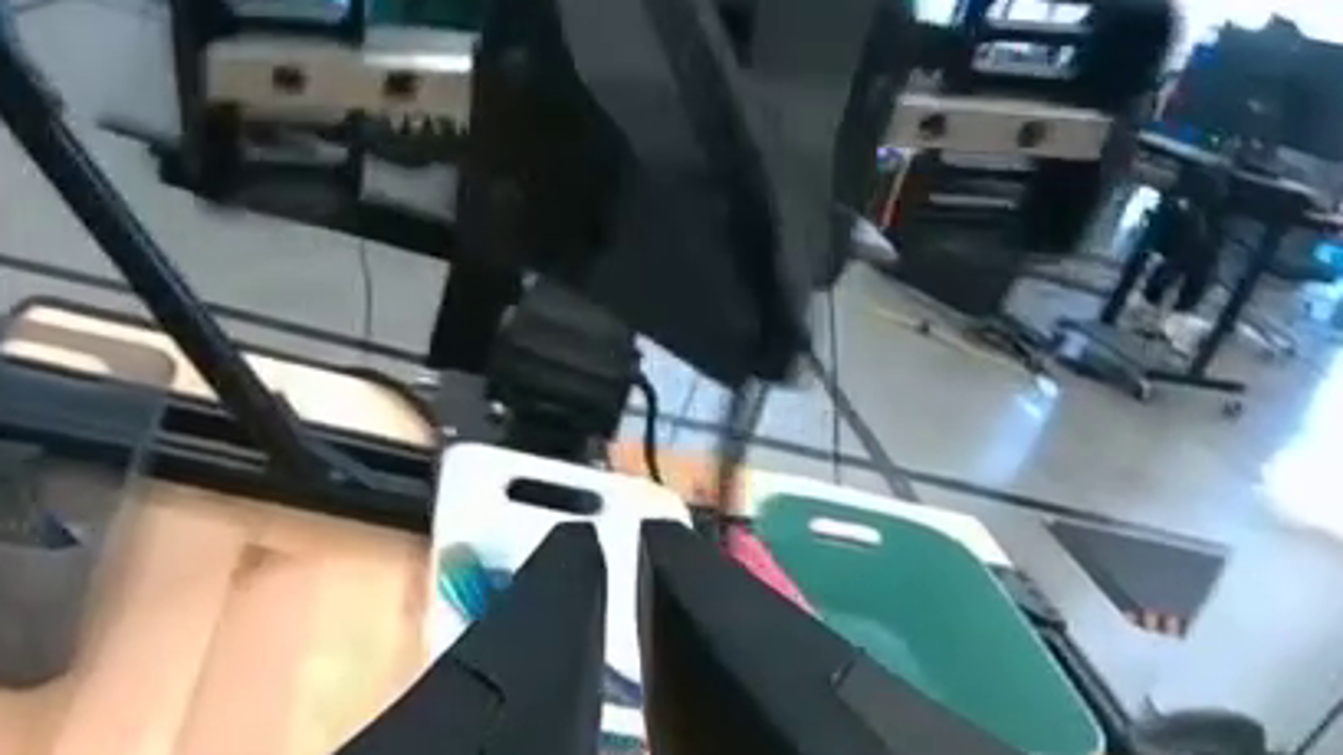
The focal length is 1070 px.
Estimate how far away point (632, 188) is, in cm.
16.0
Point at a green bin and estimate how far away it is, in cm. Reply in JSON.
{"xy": [898, 582], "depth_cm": 67.0}
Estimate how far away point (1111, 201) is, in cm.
21.9
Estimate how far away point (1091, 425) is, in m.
3.825
